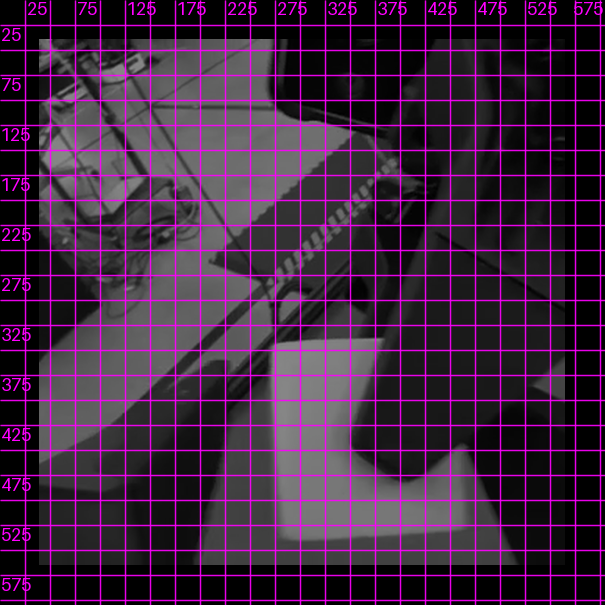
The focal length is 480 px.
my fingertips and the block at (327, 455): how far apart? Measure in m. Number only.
0.031
